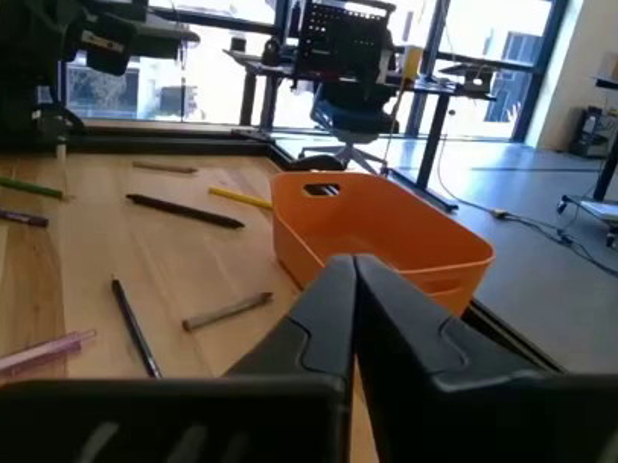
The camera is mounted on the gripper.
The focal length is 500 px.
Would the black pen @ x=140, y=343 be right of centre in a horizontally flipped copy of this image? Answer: Yes.
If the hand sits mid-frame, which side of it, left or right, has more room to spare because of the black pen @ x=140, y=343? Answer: Right.
